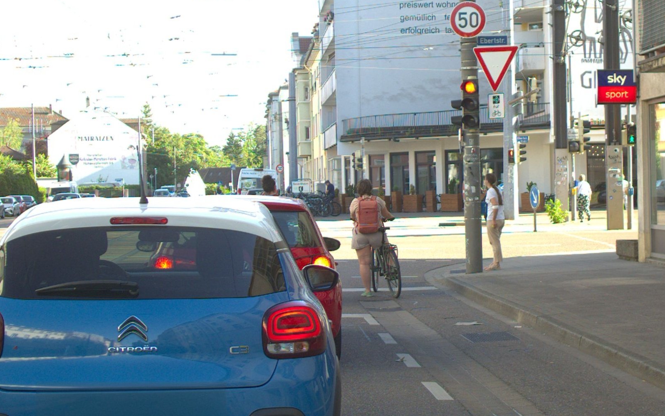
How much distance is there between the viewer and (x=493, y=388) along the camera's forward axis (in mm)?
11183

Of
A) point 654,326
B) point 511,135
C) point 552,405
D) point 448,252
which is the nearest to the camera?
point 552,405

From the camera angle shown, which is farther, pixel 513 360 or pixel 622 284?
pixel 622 284

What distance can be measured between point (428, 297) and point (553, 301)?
338cm

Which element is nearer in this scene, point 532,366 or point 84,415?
point 84,415

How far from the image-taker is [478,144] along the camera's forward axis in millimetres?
69473

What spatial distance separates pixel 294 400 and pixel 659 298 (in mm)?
11631

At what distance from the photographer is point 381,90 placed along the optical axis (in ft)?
242

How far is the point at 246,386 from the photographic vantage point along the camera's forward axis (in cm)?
558

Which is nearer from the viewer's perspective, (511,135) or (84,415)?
(84,415)

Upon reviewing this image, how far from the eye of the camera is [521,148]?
58.2 meters

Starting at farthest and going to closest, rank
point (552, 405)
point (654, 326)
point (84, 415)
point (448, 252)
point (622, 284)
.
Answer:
point (448, 252), point (622, 284), point (654, 326), point (552, 405), point (84, 415)

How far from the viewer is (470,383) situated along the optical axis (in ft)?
37.7

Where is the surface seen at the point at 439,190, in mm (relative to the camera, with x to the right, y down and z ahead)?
(5052, -834, 67007)

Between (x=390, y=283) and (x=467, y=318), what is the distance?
4512mm

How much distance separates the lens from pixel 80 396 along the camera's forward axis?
554 cm

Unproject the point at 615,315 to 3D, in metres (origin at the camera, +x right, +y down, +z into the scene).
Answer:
(2.99, 1.12, 15.03)

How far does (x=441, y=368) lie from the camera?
12314mm

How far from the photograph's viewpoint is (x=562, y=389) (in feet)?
35.4

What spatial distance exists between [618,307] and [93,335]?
36.1 feet

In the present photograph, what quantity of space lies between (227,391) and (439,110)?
69.0 meters

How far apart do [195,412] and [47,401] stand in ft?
1.89

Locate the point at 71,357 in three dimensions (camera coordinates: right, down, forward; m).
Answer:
(-1.02, 0.58, 5.61)
